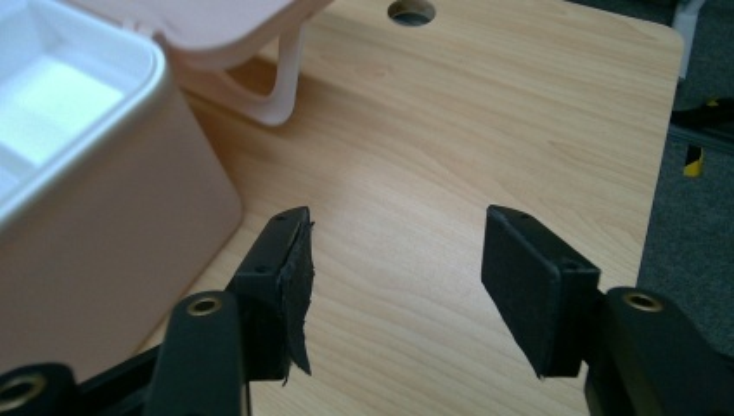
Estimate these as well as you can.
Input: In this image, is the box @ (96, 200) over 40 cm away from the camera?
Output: nope
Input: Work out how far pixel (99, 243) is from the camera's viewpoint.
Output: 16.8 cm
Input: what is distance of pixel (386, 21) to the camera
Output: 38.4 cm
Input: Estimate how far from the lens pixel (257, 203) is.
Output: 28.2 cm
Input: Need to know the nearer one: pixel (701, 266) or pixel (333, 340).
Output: pixel (333, 340)
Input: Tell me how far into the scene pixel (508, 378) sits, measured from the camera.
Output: 21.6 cm
